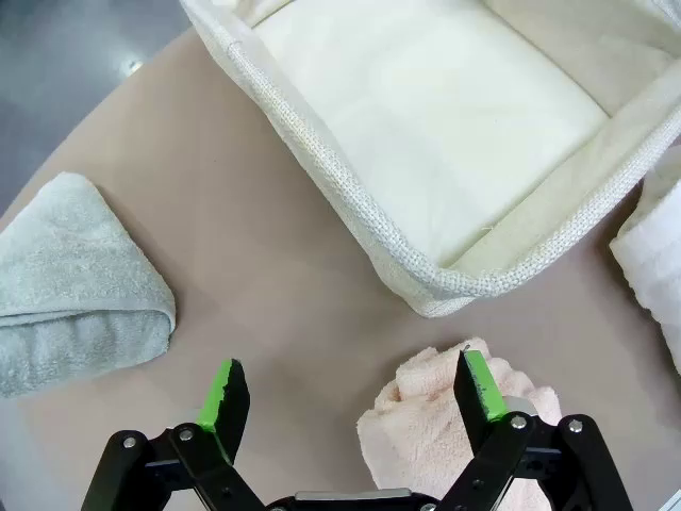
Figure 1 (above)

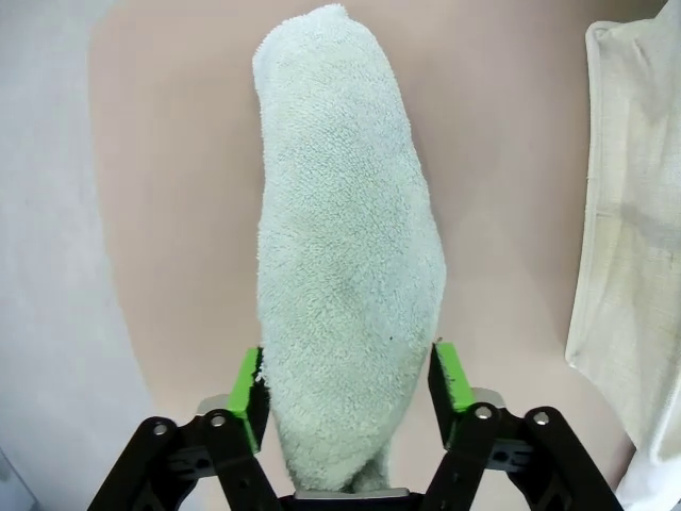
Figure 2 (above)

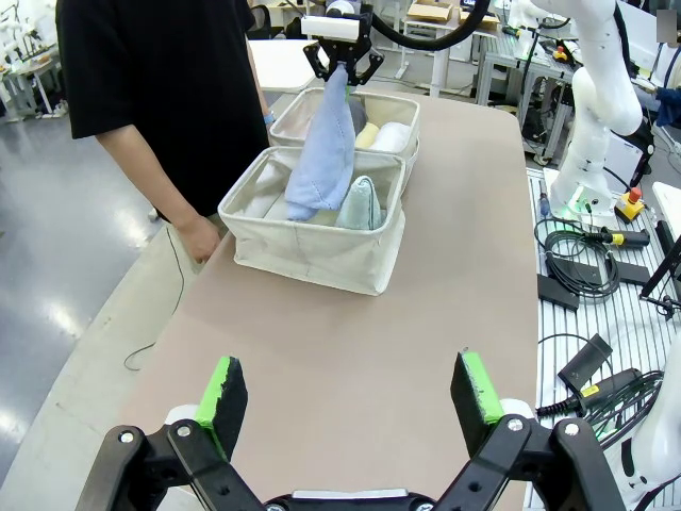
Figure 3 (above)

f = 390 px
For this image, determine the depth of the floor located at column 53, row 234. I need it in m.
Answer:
Approximately 2.103 m.
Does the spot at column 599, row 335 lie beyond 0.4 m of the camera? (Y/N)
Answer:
Y.
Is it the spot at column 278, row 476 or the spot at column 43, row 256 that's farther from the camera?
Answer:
The spot at column 43, row 256.
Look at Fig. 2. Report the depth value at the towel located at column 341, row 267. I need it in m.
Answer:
Approximately 0.139 m.
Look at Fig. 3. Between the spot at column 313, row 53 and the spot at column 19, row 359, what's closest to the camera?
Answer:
The spot at column 313, row 53.
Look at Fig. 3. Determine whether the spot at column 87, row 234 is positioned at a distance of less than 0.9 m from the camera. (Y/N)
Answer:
N.
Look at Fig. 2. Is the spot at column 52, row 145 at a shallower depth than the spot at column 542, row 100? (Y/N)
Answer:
N.
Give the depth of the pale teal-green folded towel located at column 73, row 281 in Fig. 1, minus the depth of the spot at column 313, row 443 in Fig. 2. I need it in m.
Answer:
0.057 m.
